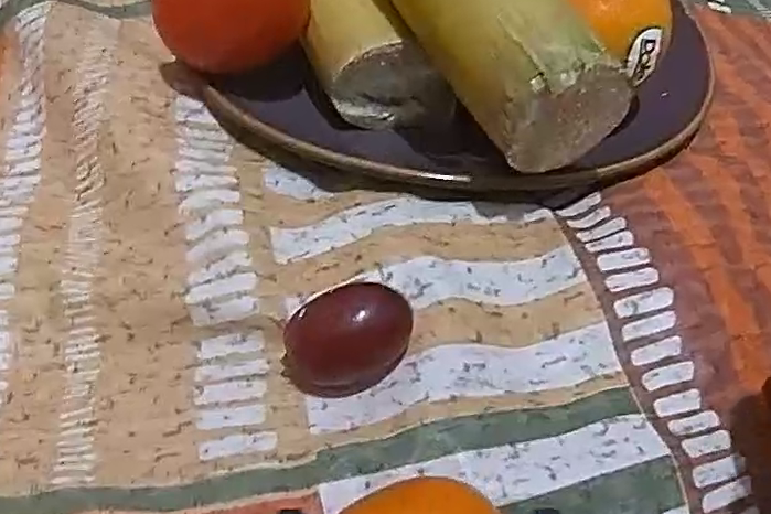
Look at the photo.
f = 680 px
Query: Which of these is tinier in real life, the small dark red fruit at <351, 334> or the tomato at <228, 0>?
Result: The small dark red fruit.
Query: Versus the small dark red fruit at <351, 334>, is the tomato at <228, 0> further right or further left in the image?
Result: Left.
Query: The small dark red fruit at <351, 334> is the goal: which vertical direction on screen gets the tomato at <228, 0> there?
Result: Down.
Query: Which vertical direction in the image is the dark round plate at <277, 105> from the small dark red fruit at <351, 334>? Answer up or down.
Result: Up.
